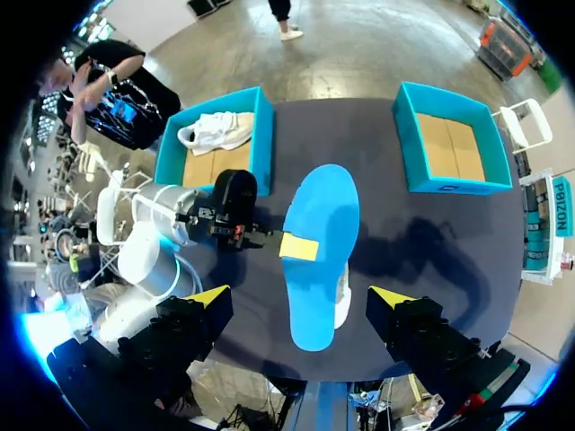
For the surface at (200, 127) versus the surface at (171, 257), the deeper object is the surface at (200, 127).
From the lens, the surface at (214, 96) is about 1.567 m away.
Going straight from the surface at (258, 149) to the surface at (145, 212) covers 0.307 m.
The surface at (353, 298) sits 0.491 m from the camera.
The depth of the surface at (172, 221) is 0.228 m.
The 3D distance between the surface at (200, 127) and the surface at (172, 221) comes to 0.401 m.
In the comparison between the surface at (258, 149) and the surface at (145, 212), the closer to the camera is the surface at (145, 212).
